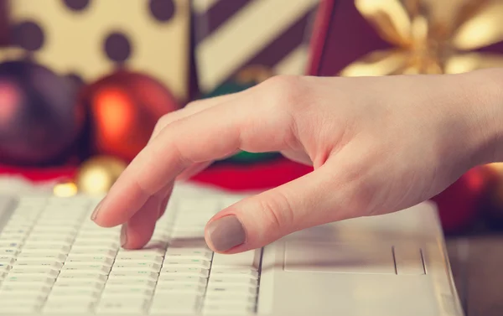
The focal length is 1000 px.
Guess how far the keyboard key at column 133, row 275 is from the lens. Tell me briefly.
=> 358 mm from the camera.
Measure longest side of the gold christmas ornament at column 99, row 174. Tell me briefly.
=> About 29 mm, I think.
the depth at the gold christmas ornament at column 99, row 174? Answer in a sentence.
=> The depth is 551 mm.
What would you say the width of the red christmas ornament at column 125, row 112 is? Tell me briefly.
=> Roughly 58 mm.
